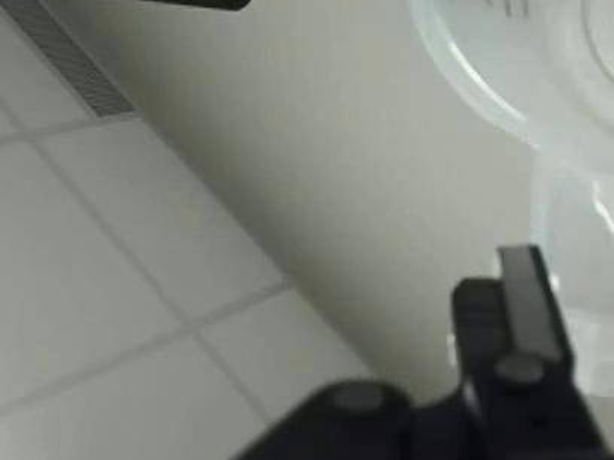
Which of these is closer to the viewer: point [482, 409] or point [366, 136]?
point [482, 409]
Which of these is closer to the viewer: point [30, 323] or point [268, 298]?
point [30, 323]
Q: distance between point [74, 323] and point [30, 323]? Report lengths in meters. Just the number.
0.10
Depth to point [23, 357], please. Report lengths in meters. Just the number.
2.41
